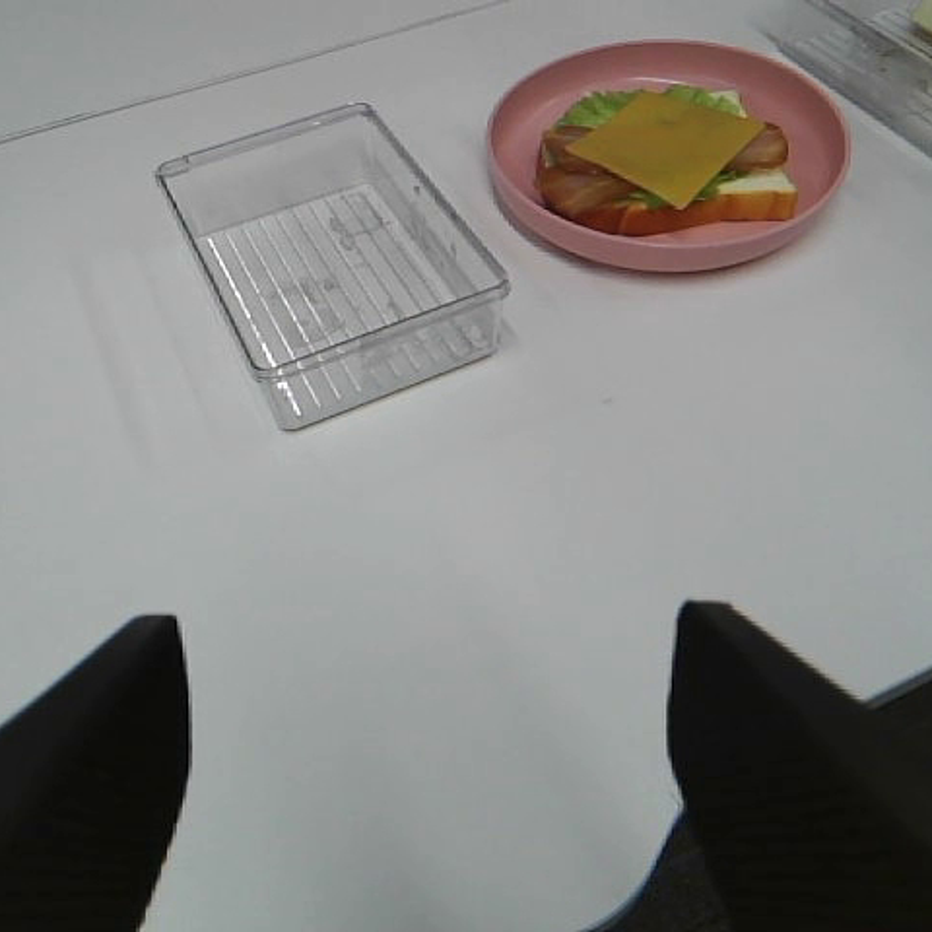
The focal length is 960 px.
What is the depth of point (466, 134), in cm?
63.6
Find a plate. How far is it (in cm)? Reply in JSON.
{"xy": [777, 92], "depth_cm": 60.2}
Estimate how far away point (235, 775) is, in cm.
36.5
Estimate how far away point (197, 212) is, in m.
0.574
